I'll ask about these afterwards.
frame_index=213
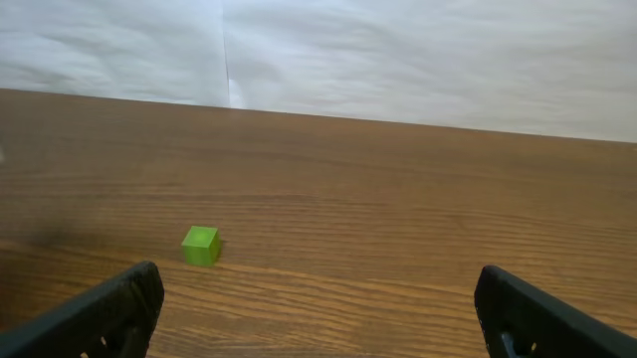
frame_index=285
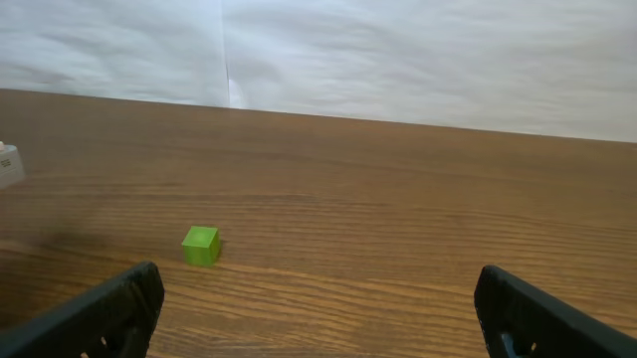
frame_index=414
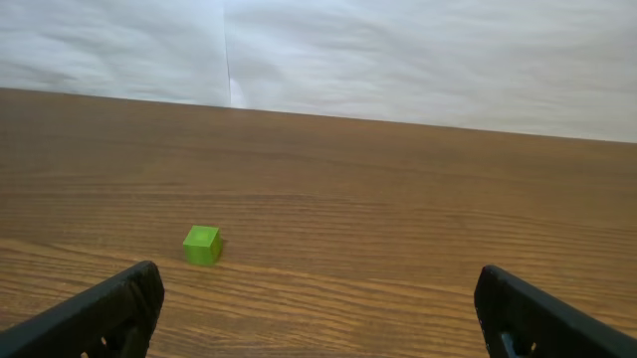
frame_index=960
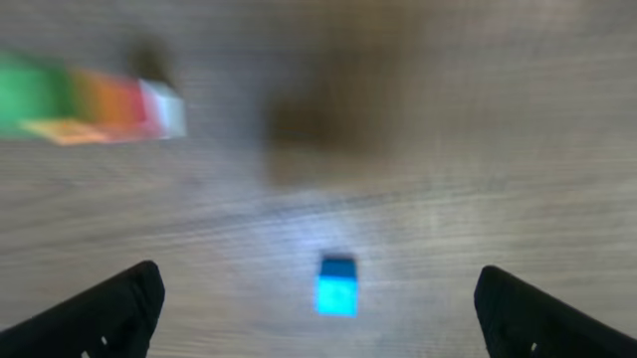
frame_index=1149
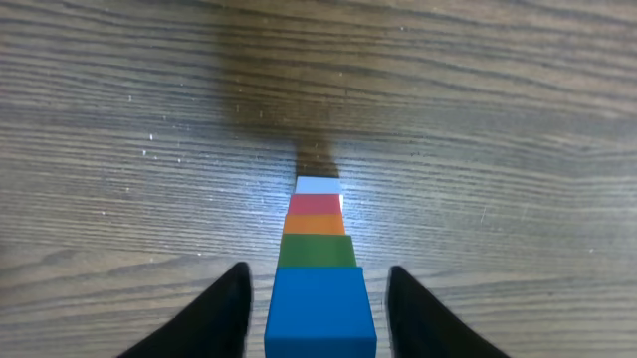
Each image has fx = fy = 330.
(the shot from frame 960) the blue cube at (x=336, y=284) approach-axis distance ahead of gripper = 8.4cm
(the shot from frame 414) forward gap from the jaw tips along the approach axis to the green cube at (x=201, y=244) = 16.7cm
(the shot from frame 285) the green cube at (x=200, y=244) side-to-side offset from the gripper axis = 11.4cm to the left
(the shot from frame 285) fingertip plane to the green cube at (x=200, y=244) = 16.7cm
